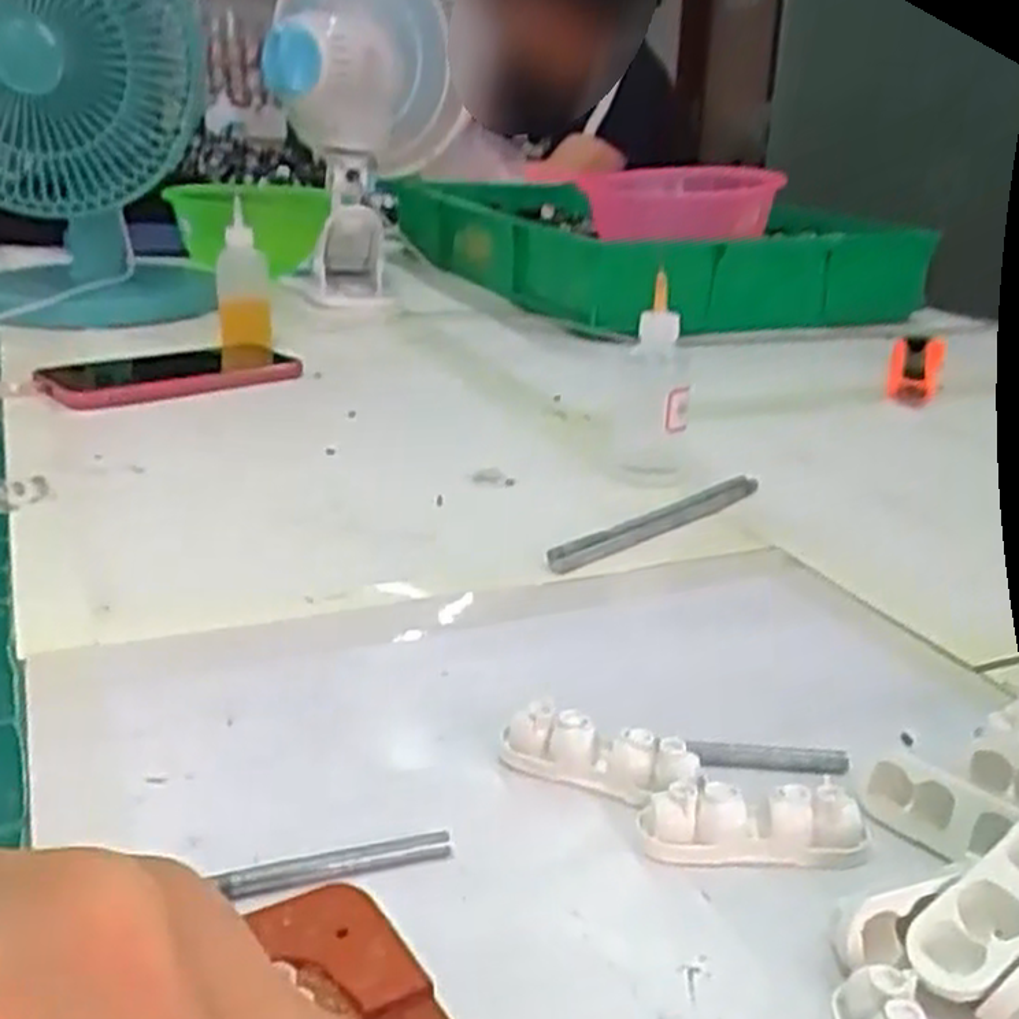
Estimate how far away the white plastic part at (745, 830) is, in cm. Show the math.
Endpoints: (636, 823), (866, 826)
Actual span ~ 6.2 cm
Span in the image = sqrt((866 - 636)**2 + (826 - 823)**2) = 230 px
Focal length ~ 1090 px
Distance = focal length * actual span / span in the image = 1090 * 6.2 / 230 = 29.4 cm
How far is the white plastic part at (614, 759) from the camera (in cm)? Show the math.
Endpoints: (504, 728), (695, 780)
Actual span ~ 5.9 cm
Span in the image = sqrt((695 - 504)**2 + (780 - 728)**2) = 198 px
Distance = focal length * actual span / span in the image = 1090 * 5.9 / 198 = 32.5 cm
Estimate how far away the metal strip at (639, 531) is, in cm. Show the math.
Endpoints: (547, 566), (757, 481)
Actual span ~ 10.7 cm
Span in the image = sqrt((757 - 547)**2 + (566 - 481)**2) = 227 px
Distance = focal length * actual span / span in the image = 1090 * 10.7 / 227 = 51.4 cm
